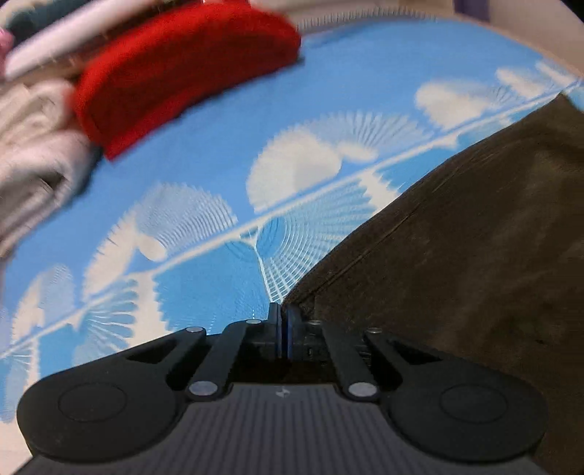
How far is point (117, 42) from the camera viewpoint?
415mm

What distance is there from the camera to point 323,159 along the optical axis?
33.8 cm

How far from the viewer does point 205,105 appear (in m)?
0.567

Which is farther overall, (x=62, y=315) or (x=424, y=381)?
(x=62, y=315)

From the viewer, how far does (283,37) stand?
50.4cm

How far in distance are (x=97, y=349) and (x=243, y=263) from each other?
0.217 metres

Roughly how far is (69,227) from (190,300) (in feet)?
1.366

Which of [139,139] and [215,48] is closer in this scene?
[215,48]

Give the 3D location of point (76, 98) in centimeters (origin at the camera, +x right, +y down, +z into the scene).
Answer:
(-49.7, -34.6, 42.9)

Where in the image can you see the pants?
(456, 255)

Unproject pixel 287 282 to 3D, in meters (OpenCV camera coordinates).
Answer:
(0.002, 0.037, 0.250)

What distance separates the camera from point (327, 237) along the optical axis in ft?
0.879

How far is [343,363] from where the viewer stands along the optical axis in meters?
0.072

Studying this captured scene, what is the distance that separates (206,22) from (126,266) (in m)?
0.496

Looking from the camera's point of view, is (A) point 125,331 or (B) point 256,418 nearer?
(B) point 256,418

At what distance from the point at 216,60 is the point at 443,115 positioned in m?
0.477

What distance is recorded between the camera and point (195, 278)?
0.279 metres

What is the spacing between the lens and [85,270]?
1.126ft
